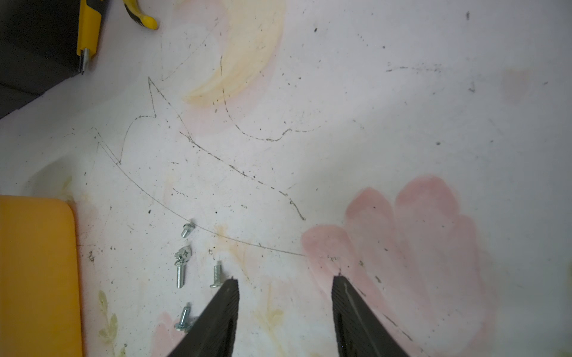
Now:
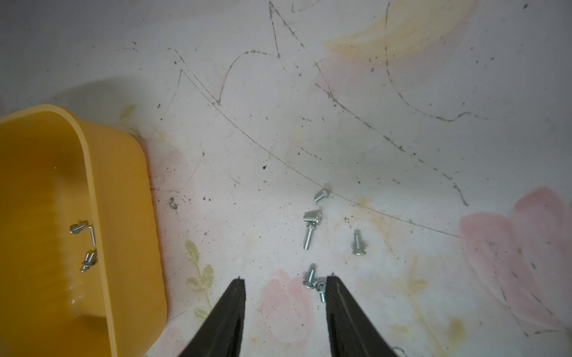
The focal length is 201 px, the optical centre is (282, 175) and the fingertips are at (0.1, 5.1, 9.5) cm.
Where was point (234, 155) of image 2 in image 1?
[130, 204]
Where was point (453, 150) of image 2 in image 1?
[283, 166]
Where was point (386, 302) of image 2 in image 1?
[251, 340]
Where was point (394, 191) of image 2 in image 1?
[243, 216]
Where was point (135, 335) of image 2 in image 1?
out of view
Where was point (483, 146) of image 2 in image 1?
[307, 158]
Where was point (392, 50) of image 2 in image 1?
[227, 91]
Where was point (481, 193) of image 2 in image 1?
[314, 204]
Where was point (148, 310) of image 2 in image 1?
out of view
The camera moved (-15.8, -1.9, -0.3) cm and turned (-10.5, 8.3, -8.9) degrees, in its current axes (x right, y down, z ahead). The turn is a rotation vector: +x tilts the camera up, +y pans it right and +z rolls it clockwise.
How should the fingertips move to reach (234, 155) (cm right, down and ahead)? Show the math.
In image 1: (130, 204)
Lens distortion: small
Without the rotation = (130, 204) rotated by (10.5, -8.3, 8.9) degrees = (78, 139)
Shift in x = 78 - 234 = -156 px
Pixels from centre = 78 - 282 = -204 px
Depth = (focal length * move right - pixels from centre * move ahead) / shift = (201 * (-15.8) - (-204) * (-0.3)) / (-156) = (-3175.8 - 61.2) / (-156) = -3237 / (-156) = 20.8 cm
Right of the camera: about -5.0 cm
Down from the camera: about -1.9 cm
Offset = (right, down, depth) - fingertips = (-5.0, -1.9, 20.8) - (0.1, 5.1, 9.5) = (-5.1, -7.0, 11.3) cm
If I closed now, would that point be between the fingertips? no
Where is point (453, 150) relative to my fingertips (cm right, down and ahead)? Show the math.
In image 1: (283, 166)
Lens distortion: small
Without the rotation = (283, 166) rotated by (10.5, -8.3, 8.9) degrees = (258, 126)
Shift in x = 258 - 453 = -195 px
Pixels from centre = 258 - 282 = -24 px
Depth = (focal length * move right - pixels from centre * move ahead) / shift = (201 * (-15.8) - (-24) * (-0.3)) / (-195) = (-3175.8 - 7.2) / (-195) = -3183 / (-195) = 16.3 cm
Right of the camera = (x - centre x) * depth / focal length = (453 - 282) * 16.3 / 201 = 13.9 cm
Down from the camera = (y - centre y) * depth / focal length = (150 - 175) * 16.3 / 201 = -2.0 cm
Offset = (right, down, depth) - fingertips = (13.9, -2.0, 16.3) - (0.1, 5.1, 9.5) = (13.8, -7.1, 6.8) cm
If I closed now, would that point be between the fingertips? no
